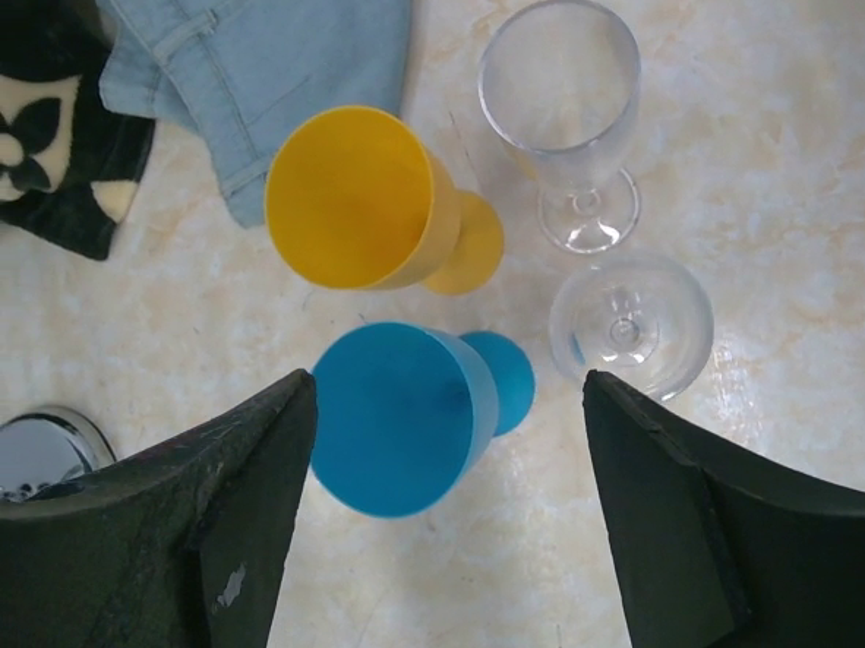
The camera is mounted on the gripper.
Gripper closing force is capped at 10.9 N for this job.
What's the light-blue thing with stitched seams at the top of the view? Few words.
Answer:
Folded denim-like fabric
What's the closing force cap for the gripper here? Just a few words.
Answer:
10.9 N
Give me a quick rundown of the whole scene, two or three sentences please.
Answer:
Four stemmed cups sit on a pale, marbled surface: one yellow, one blue and two clear. Folded light-blue fabric and a dark patterned cloth are at the upper left, with a shiny round metallic object at the left edge. Two dark gripper fingers reach in from the bottom corners.
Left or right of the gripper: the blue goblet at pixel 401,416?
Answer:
I'm going with left.
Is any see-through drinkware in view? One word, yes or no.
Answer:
Yes
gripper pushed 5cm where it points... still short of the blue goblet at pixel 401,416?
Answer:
yes
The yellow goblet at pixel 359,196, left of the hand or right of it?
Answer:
I'd say left.
